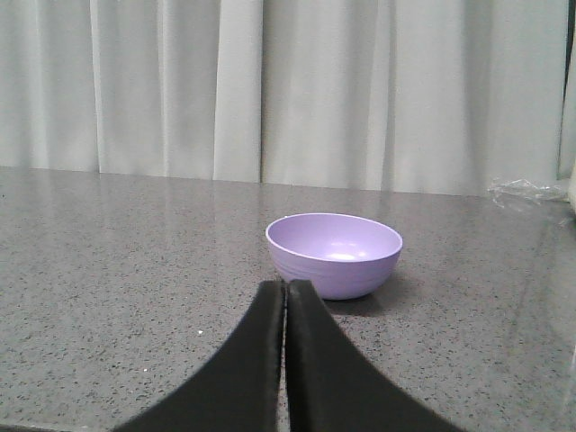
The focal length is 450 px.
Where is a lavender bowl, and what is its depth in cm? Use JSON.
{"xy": [345, 252], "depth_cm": 48.9}
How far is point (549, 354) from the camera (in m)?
0.361
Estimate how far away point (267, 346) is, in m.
0.084
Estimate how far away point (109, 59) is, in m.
0.835
